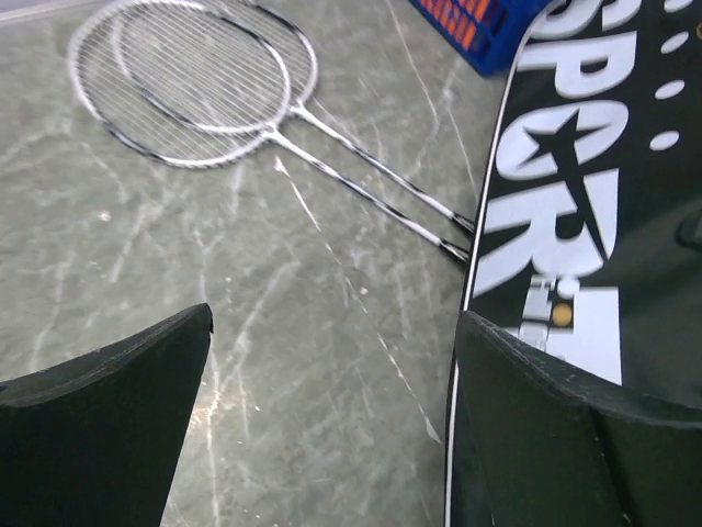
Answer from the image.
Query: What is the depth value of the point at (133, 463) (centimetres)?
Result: 9.6 cm.
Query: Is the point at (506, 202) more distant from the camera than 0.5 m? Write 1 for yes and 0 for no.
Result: 0
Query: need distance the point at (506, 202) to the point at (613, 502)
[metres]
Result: ~0.320 m
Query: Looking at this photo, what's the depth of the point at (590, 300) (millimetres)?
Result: Somewhere near 279 mm.
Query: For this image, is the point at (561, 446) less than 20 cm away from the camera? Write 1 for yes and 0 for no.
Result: 1
